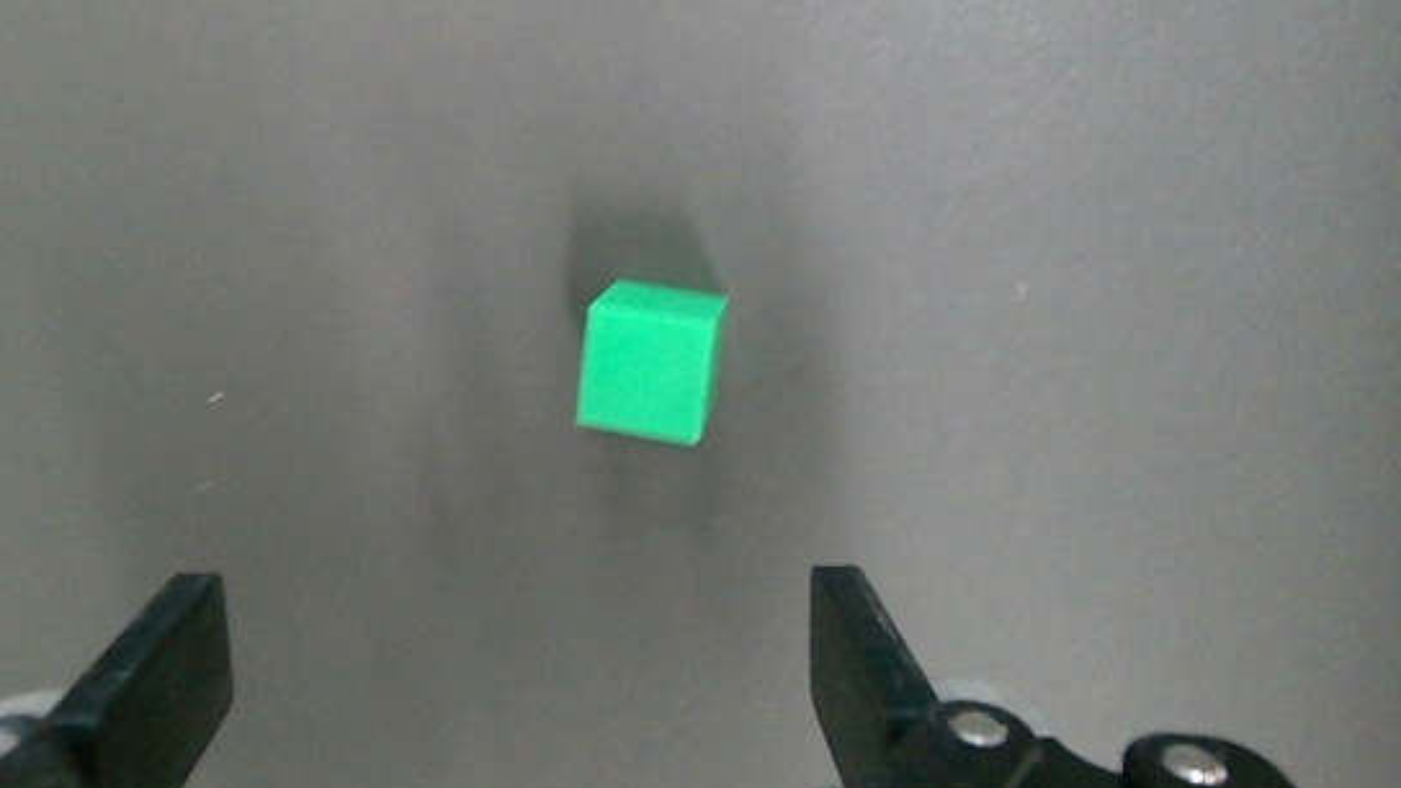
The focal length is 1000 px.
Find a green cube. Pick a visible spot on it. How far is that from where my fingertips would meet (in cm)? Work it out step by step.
Where the fingertips would meet: pixel (522, 635), depth: about 16.4 cm
Green cube: pixel (655, 336), depth: about 27.7 cm
Ahead = object depth - fingertip depth = 27.7 - 16.4 = 11.3 cm
Right of the fingertips: about 3.0 cm
Down from the fingertips: about -4.1 cm
Distance = sqrt(ahead^2 + right^2 + down^2) = sqrt(11.3^2 + 3.0^2 + (-4.1)^2) = 12.4 cm
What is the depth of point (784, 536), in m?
0.308
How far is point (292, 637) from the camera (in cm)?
35.7
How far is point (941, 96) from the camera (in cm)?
27.7
